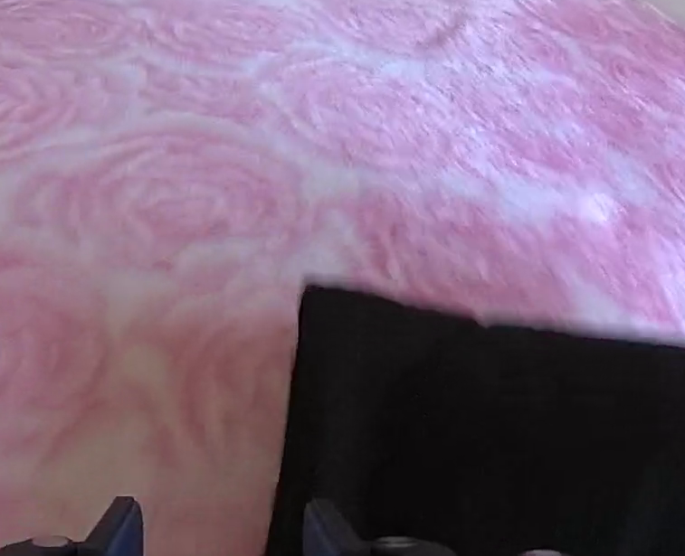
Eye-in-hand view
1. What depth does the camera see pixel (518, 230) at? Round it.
approx. 0.37 meters
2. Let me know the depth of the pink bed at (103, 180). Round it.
approx. 0.31 meters
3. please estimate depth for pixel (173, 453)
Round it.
approx. 0.23 meters
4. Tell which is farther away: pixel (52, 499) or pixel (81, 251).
pixel (81, 251)
